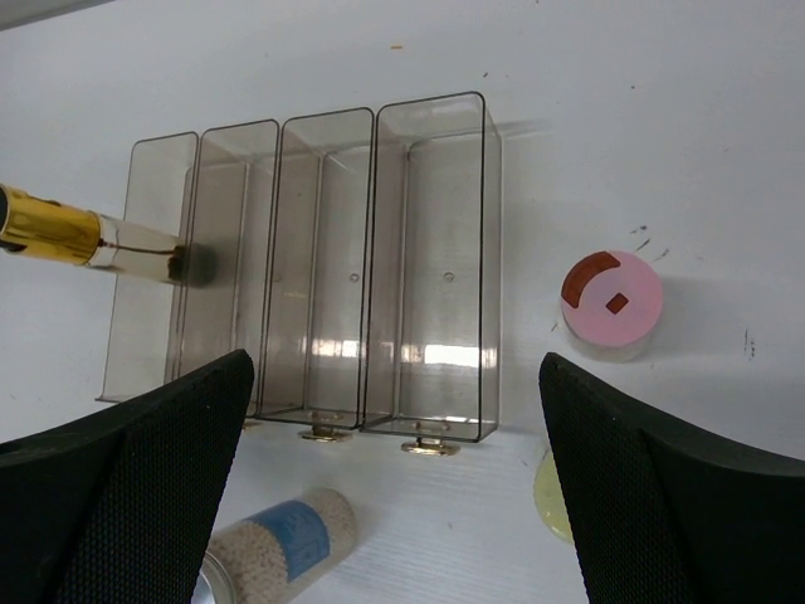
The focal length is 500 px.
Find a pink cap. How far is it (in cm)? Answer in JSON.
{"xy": [610, 290], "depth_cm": 23.8}
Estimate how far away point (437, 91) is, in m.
0.403
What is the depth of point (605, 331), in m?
0.236
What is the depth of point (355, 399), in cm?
39.2
